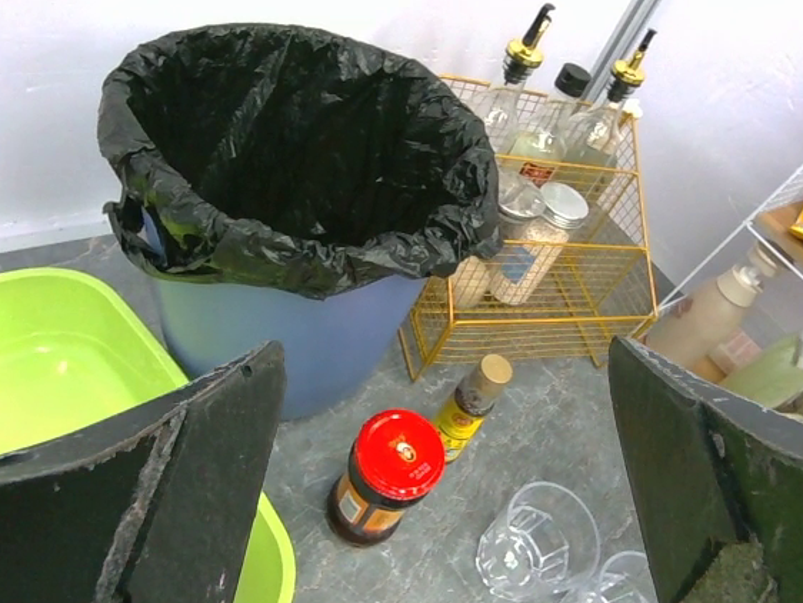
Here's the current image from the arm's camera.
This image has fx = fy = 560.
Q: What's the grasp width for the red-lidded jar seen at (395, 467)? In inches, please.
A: 2.2 in
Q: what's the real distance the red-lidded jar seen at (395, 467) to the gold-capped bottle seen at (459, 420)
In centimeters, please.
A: 11.0 cm
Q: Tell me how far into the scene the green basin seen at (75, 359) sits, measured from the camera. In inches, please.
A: 19.1 in
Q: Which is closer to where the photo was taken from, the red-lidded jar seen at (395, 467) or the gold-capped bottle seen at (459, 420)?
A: The red-lidded jar
